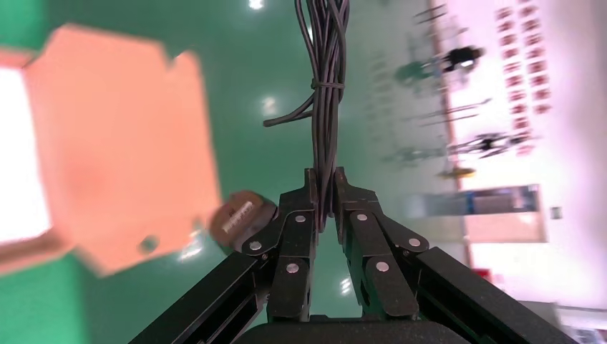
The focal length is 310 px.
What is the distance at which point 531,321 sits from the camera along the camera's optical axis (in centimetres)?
7.0

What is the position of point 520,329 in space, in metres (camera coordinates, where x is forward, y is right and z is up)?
(0.068, 0.048, -0.034)

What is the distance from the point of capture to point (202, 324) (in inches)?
2.98

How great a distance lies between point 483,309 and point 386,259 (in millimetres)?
26

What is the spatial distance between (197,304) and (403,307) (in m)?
0.05

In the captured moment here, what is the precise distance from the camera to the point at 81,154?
37.8 cm

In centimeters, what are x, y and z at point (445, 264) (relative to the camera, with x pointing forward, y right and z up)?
(9.0, 4.1, -2.6)

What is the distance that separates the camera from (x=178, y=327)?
0.07 m

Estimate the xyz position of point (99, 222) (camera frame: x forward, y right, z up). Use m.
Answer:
(0.387, -0.257, -0.059)

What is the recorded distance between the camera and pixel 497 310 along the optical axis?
0.07 meters

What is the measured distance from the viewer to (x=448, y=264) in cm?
9.1

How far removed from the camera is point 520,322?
70 millimetres

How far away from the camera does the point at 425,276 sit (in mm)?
92

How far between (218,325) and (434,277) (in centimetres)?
6.1

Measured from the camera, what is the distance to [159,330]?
70mm
